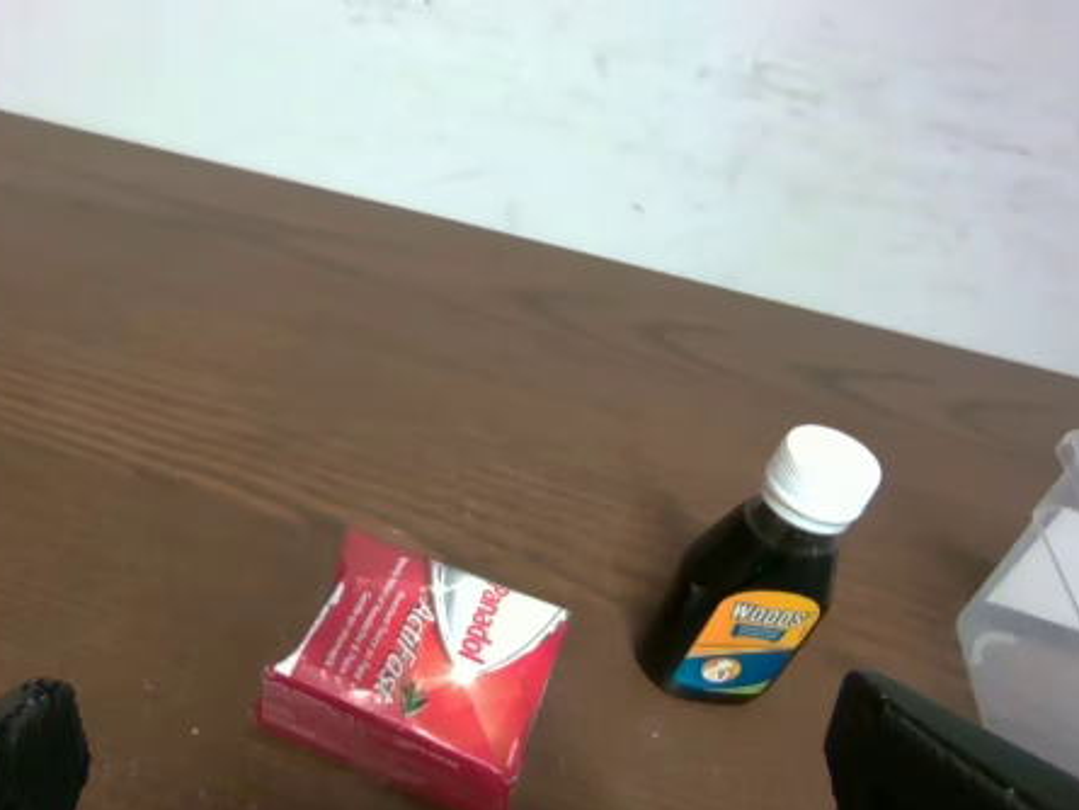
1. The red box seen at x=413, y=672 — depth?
24.6 centimeters
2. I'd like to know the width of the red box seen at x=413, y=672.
7.5 centimeters
